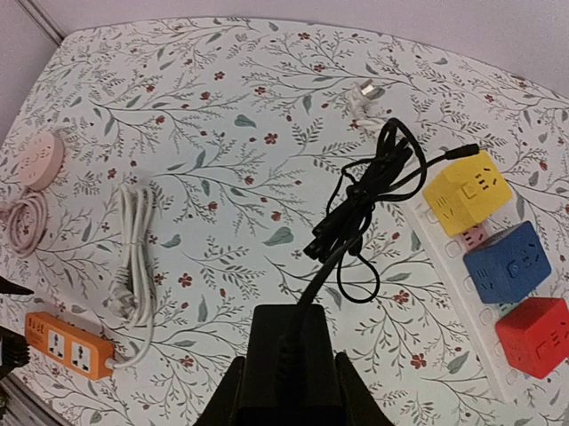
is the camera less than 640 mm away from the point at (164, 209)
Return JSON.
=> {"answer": true}
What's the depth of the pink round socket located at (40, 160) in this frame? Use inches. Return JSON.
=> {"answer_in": 15.0}
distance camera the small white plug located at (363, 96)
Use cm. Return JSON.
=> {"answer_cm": 34.7}
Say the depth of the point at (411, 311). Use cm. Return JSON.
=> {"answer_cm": 29.6}
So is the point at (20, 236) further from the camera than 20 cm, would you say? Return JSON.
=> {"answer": true}
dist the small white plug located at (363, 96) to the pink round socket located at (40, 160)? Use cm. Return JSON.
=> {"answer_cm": 50.3}
